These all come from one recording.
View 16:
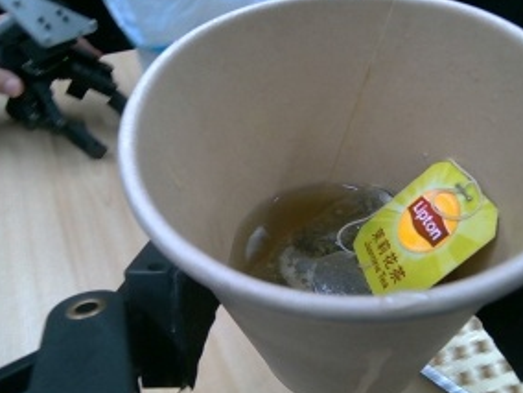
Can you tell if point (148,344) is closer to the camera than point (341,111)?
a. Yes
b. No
a
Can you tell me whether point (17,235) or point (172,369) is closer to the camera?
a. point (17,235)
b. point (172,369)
b
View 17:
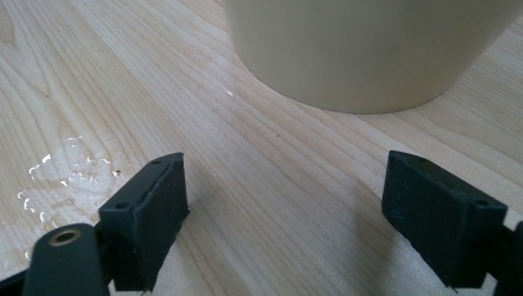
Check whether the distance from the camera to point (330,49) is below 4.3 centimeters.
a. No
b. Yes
a
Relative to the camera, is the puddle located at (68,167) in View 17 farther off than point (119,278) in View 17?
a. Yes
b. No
a
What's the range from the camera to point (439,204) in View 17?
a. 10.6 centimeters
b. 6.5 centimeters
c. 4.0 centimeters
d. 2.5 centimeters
b
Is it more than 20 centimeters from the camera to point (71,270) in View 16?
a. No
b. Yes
b
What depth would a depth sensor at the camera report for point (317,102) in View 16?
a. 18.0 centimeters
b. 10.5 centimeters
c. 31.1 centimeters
b
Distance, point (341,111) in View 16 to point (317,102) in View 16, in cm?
0.8 centimeters
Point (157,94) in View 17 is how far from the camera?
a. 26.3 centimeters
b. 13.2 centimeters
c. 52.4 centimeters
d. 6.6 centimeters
b
